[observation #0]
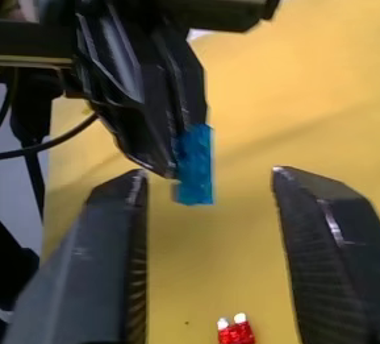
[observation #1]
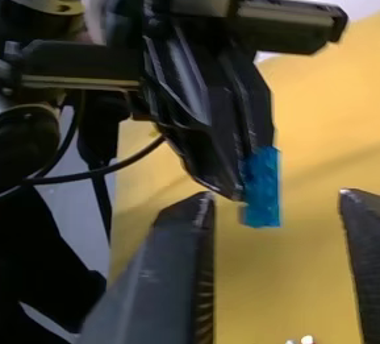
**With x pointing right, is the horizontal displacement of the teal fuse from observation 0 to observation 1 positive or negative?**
Positive

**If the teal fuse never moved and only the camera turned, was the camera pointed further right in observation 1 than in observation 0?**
No

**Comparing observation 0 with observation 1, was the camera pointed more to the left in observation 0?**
No

